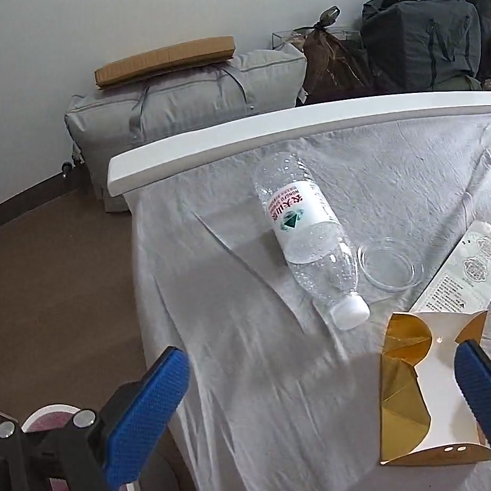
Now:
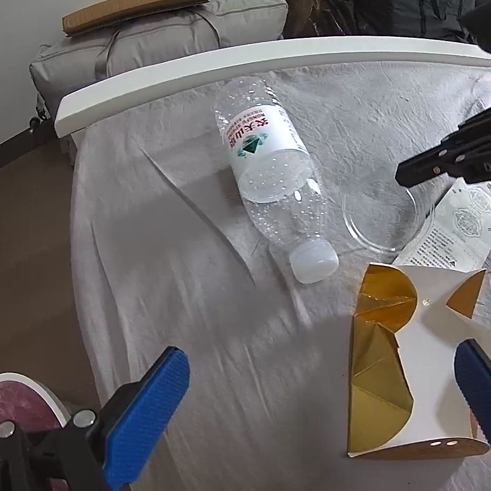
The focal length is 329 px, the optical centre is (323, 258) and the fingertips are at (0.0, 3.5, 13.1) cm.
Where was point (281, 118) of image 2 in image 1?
[313, 192]
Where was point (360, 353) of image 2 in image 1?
[388, 382]
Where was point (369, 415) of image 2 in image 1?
[396, 430]
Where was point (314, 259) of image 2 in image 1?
[350, 310]
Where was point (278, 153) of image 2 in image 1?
[314, 226]
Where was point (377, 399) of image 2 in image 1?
[402, 418]
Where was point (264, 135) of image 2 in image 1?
[301, 211]
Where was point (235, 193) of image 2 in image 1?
[280, 256]
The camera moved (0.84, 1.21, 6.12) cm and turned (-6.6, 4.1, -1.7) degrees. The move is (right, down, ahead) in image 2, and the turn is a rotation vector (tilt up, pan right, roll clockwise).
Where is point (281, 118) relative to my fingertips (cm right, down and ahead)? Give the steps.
Same point in image 1: (313, 192)
Lens distortion: too large to triangulate
Depth ≈ 25.4 cm
Right of the camera ≈ -3.5 cm
Down from the camera ≈ -11.6 cm
Offset = (right, down, depth) - fingertips = (-3.5, -11.6, 25.4) - (0.0, 3.5, 13.1) = (-3.5, -15.1, 12.3) cm
Would the fingertips close on that exact spot? no
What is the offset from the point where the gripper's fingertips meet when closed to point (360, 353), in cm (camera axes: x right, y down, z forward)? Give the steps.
Same point in image 1: (388, 382)
Lens distortion: too large to triangulate
Depth ≈ 21.7 cm
Right of the camera ≈ 2.5 cm
Down from the camera ≈ 6.5 cm
Offset = (right, down, depth) - fingertips = (2.5, 6.5, 21.7) - (0.0, 3.5, 13.1) = (2.5, 3.0, 8.6) cm
Would the fingertips close on that exact spot? no
